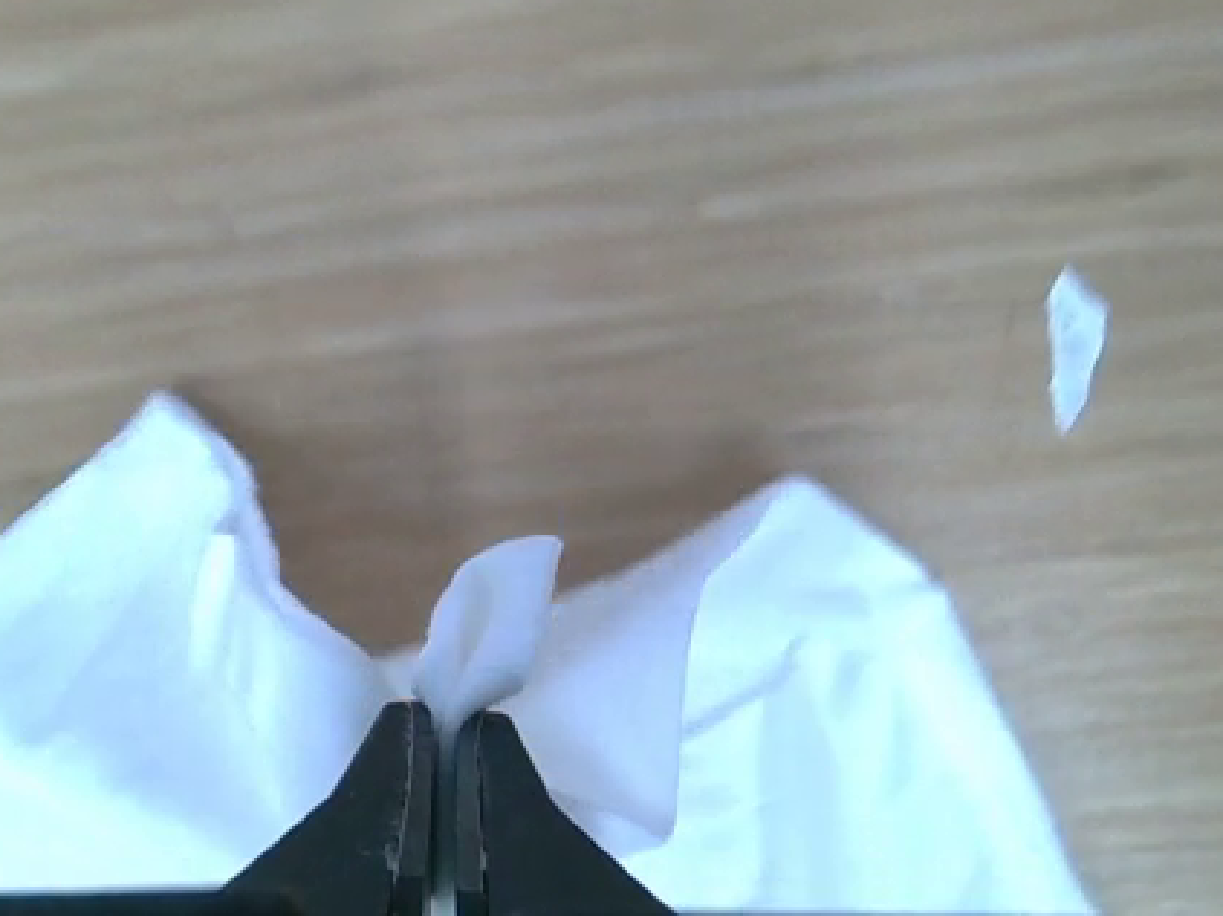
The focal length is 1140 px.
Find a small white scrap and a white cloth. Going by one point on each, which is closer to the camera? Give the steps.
Small white scrap: at (1074, 307), depth ≈ 21.2 cm
White cloth: at (108, 706), depth ≈ 24.2 cm
Comparison: 21.2 < 24.2
Closer to the camera: small white scrap
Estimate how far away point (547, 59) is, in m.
0.22
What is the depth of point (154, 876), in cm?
24.2
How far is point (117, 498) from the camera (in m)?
0.24
